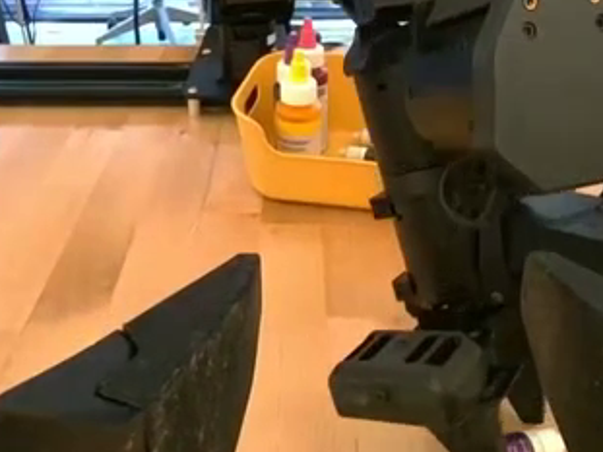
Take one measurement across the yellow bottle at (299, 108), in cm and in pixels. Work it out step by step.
Real span ≈ 7.7 cm
Edges: (299, 51), (299, 152)
Span in the image = 152 - 51 = 101 px
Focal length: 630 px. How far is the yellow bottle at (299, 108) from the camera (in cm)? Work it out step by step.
Distance from the camera = focal length · real span / span in the image = 630 · 7.7 / 101 = 48.0 cm
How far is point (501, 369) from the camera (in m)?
0.252
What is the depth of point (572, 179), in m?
0.193
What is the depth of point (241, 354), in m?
0.091
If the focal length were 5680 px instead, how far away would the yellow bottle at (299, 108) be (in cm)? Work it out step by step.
Distance from the camera = focal length · real span / span in the image = 5680 · 7.7 / 101 = 433.0 cm
